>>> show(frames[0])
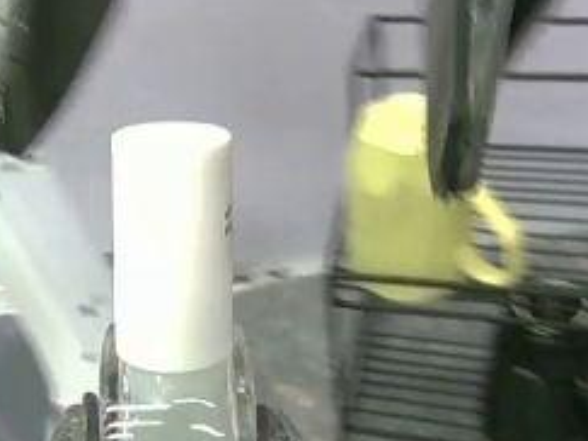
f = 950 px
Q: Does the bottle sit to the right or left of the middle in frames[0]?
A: left
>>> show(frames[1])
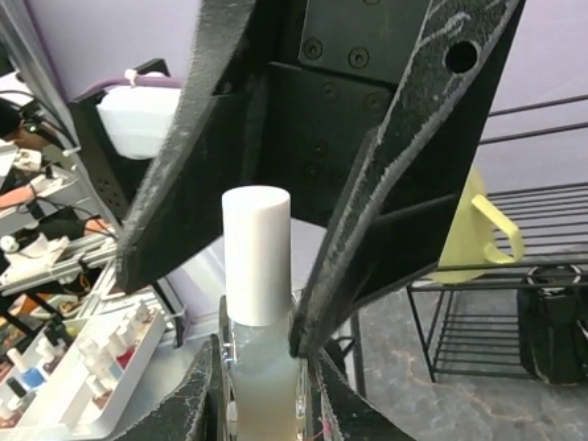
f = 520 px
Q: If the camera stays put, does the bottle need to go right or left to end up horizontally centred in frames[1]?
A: right
